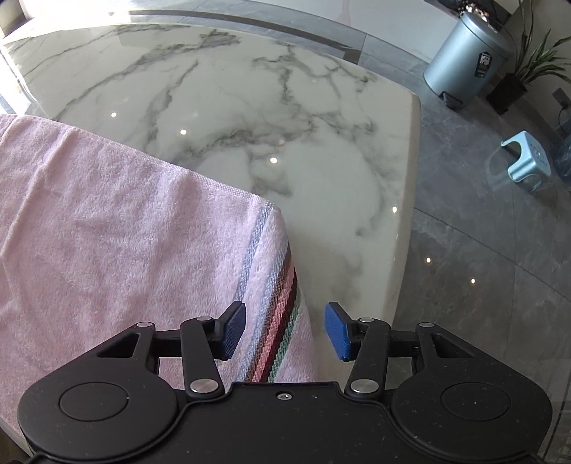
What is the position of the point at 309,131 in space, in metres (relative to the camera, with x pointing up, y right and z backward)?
(0.099, 0.024, -0.258)

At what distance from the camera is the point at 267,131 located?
25.1 centimetres

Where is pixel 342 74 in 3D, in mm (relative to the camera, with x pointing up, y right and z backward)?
(196, 70, -295)

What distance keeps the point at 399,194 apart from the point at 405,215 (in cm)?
2.1

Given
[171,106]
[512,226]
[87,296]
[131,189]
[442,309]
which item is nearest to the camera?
[87,296]

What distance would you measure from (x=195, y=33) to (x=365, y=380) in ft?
1.37

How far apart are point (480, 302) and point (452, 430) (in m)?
0.89

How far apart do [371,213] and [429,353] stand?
7.24 inches

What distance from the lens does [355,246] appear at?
22.9 centimetres

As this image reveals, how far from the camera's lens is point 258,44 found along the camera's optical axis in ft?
0.97

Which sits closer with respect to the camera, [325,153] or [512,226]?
[325,153]

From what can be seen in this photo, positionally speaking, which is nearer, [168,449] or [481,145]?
[168,449]

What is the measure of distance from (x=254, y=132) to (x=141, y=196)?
120 millimetres

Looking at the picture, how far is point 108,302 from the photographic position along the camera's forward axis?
18.4 cm

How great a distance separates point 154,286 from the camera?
0.639ft

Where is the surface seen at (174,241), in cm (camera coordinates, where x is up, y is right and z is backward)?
(-0.7, -8.9, -20.8)

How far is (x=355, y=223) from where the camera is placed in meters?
0.23

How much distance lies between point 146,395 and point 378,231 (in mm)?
224

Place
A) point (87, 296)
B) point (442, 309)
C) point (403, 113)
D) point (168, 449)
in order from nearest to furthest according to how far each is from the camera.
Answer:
point (168, 449) < point (87, 296) < point (403, 113) < point (442, 309)

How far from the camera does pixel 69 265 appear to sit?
186mm

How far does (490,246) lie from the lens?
75.1 centimetres

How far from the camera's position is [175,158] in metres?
0.23

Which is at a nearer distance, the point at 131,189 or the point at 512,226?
the point at 131,189
